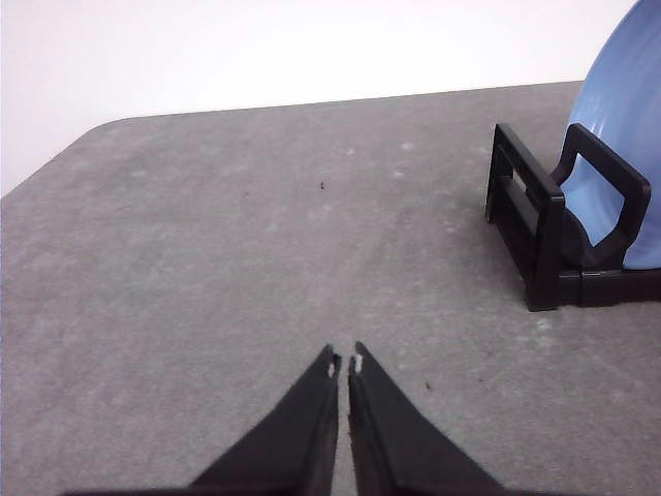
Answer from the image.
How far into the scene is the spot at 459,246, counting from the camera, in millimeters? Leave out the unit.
360
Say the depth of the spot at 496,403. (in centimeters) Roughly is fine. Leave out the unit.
24
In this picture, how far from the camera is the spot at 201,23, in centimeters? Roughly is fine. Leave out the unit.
65
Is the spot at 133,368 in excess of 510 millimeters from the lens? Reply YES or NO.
NO.
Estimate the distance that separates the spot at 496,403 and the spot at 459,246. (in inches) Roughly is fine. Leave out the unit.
6
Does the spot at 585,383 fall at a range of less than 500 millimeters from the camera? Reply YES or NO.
YES.
